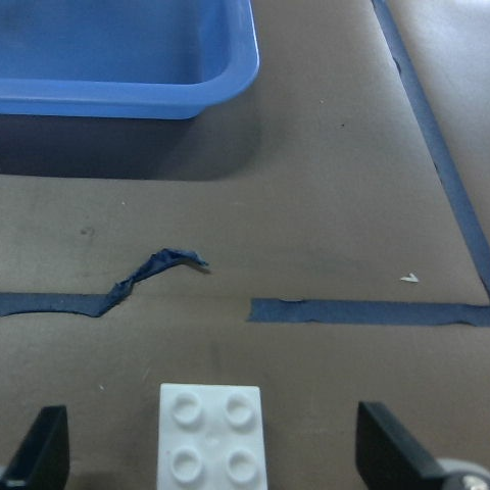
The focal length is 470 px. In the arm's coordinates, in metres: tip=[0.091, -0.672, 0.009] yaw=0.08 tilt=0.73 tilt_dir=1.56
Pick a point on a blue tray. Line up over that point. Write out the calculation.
Blue tray: at (107, 58)
Where the gripper would land: (209, 415)
Offset right in the image ≈ -0.047 m
Offset up in the image ≈ 0.193 m
Image right, in the arm's axes = (cos(yaw), sin(yaw)) = (cos(0.08), sin(0.08)) = (0.997, 0.080)
Image up, in the arm's axes = (-sin(yaw), cos(yaw)) = (-0.080, 0.997)
Move = offset right × image right + offset up × image up = -0.047 × (0.997, 0.080) + 0.193 × (-0.080, 0.997) = (-0.062, 0.189) m
New position = tip + move = (0.091, -0.672) + (-0.062, 0.189) = (0.029, -0.483) m
Distance to move = √((-0.062)² + 0.189²) = 0.199 m
Lined up to begin with (within 0.02 m)? 0.199 ≥ 0.02, so no
